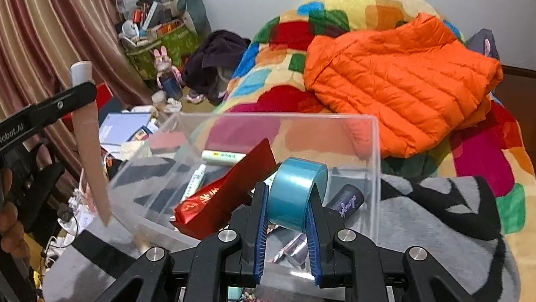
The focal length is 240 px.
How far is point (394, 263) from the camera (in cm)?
6.4
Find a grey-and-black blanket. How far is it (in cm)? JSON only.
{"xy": [431, 222], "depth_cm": 17.2}
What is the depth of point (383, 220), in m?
0.202
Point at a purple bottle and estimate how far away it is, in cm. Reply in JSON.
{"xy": [345, 198], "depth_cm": 20.1}
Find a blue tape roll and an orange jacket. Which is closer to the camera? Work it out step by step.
Blue tape roll: at (297, 194), depth ≈ 10.5 cm
Orange jacket: at (401, 78), depth ≈ 40.8 cm
Comparison: 10.5 < 40.8
Closer to the camera: blue tape roll
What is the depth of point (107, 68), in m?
1.380
